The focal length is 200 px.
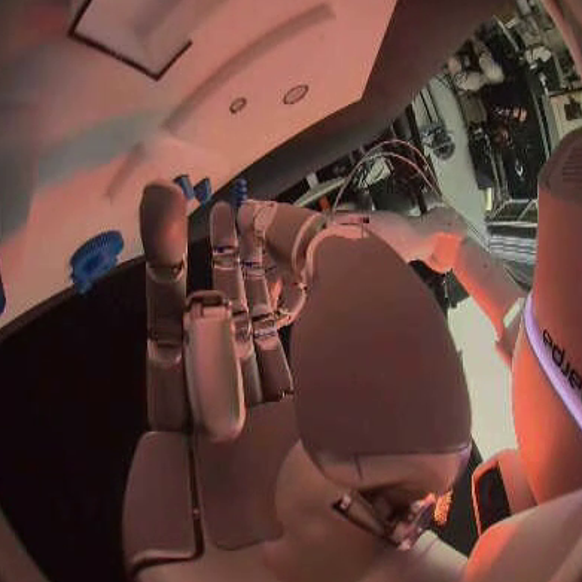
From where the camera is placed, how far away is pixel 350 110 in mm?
232

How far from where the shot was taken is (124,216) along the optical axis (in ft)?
0.492

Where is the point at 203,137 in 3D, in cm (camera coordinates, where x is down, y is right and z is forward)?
(-9.3, -6.8, 12.7)

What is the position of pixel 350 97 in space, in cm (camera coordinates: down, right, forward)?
(-18.6, 7.1, 19.0)

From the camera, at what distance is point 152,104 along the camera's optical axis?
0.074 m

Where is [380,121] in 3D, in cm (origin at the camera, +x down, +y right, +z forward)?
(-29.4, 19.3, 34.5)

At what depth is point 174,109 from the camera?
87 millimetres

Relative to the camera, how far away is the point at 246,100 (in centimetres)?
11.3

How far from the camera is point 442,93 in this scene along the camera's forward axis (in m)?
1.434

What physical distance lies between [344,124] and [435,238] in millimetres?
294

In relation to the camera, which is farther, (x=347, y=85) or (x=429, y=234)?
(x=429, y=234)

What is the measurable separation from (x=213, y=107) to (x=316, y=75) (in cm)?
8.4

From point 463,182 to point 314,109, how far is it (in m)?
2.795

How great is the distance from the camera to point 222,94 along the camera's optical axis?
95 millimetres

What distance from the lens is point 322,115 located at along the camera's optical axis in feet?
0.672

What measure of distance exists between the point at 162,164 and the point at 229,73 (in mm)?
82

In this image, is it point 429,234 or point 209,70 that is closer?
point 209,70

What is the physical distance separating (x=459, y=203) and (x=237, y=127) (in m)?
2.888

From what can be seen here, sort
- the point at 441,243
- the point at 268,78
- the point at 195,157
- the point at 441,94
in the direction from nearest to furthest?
the point at 268,78 < the point at 195,157 < the point at 441,243 < the point at 441,94

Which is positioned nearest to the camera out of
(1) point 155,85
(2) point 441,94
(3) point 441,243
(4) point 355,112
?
(1) point 155,85

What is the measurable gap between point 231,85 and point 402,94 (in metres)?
0.306

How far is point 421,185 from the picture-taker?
0.479 m

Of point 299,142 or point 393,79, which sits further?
point 299,142
